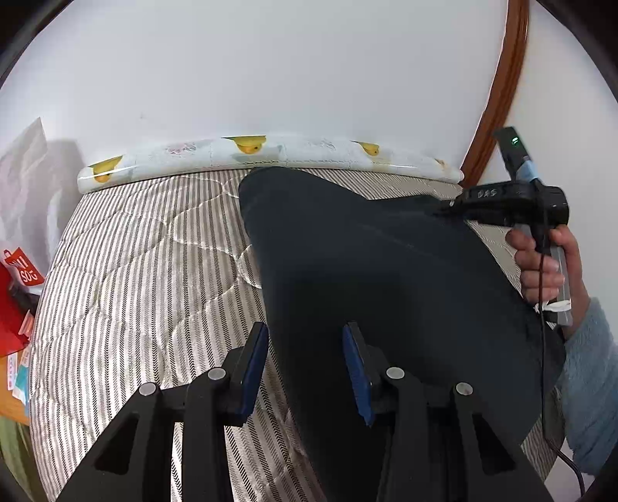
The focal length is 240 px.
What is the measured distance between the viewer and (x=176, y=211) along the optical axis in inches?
9.68

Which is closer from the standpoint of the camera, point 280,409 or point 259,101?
point 280,409

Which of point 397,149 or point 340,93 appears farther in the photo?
point 397,149

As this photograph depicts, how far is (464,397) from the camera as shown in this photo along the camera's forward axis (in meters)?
0.061

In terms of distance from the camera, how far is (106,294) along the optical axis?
0.159 metres

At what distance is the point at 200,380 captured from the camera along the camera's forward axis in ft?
0.232

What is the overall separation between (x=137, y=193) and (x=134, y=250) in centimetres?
11.6

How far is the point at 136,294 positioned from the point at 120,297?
0.057 feet

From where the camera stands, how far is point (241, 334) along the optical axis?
167 millimetres

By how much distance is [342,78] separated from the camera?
1.038ft

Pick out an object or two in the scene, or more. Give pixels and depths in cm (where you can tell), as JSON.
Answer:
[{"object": "striped bed cover", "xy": [147, 263], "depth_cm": 19.1}, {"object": "dark navy garment", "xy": [371, 278]}]

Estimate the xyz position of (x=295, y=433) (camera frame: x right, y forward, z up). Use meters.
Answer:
(-0.006, 0.126, -0.107)

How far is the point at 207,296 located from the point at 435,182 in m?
0.543

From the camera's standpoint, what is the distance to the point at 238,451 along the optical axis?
110mm

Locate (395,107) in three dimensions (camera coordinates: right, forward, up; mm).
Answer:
(185, 379, 325)

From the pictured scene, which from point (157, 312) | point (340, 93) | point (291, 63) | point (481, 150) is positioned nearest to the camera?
point (157, 312)

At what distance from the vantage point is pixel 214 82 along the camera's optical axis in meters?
0.258

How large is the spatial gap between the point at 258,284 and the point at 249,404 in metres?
0.134
